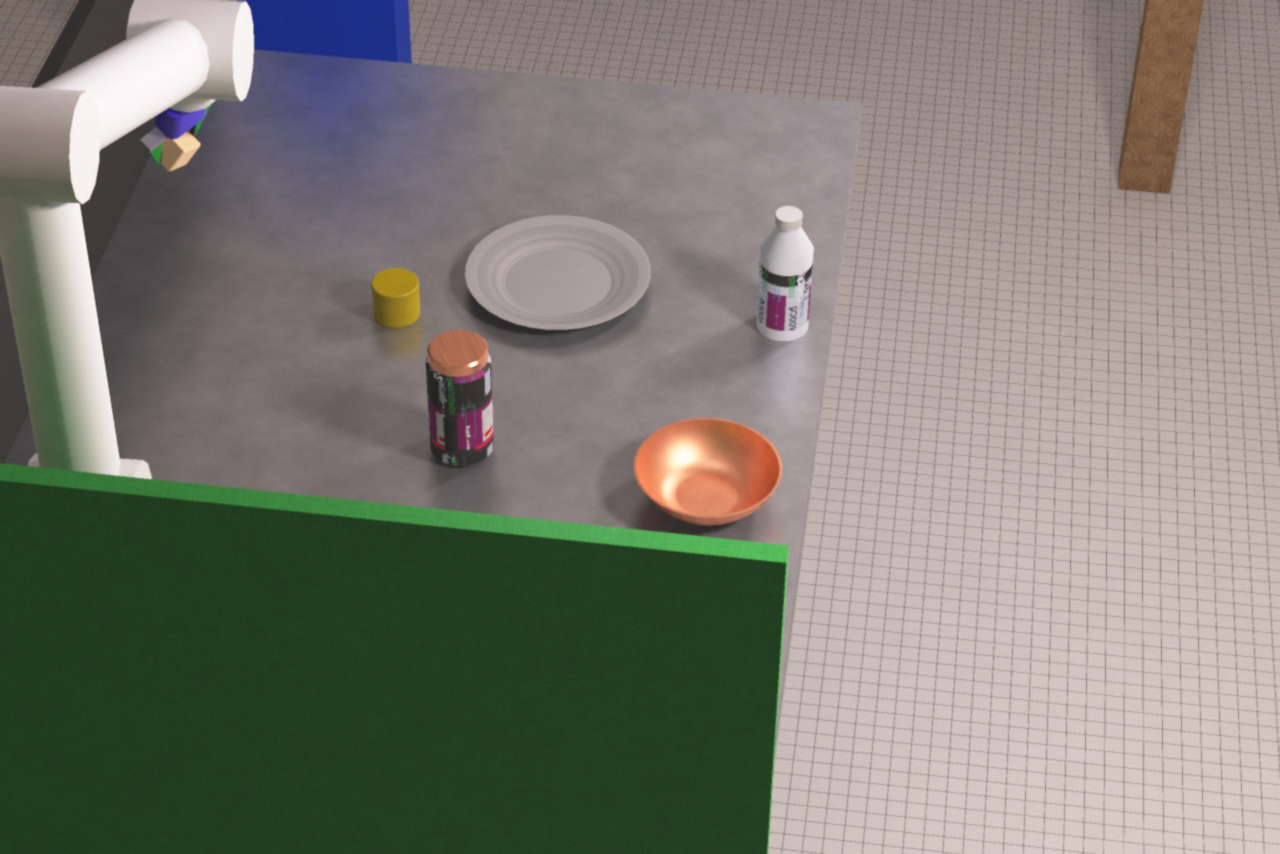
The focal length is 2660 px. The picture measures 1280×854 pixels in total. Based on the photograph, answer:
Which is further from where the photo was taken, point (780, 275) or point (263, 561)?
point (780, 275)

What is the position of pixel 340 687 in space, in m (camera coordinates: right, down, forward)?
(-0.255, 0.222, 2.268)

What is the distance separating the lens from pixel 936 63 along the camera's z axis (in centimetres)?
494.3

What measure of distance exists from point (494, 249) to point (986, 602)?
1.094 meters

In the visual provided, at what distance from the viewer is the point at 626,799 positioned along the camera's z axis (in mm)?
2313

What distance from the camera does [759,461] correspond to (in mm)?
2872

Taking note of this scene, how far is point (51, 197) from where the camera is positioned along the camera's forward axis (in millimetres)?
2262

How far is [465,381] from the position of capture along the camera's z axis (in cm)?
281.2

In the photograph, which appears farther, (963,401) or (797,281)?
(963,401)

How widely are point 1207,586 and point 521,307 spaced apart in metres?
1.325

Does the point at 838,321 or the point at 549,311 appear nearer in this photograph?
the point at 549,311

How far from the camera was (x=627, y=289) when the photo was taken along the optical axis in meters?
3.113

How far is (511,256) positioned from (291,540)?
1.058 metres

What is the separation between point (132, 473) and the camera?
2.522 metres

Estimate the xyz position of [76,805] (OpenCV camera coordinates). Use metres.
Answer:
(-0.514, 0.345, 2.424)

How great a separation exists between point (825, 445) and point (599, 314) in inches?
44.31

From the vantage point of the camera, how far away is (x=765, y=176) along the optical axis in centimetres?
330.6
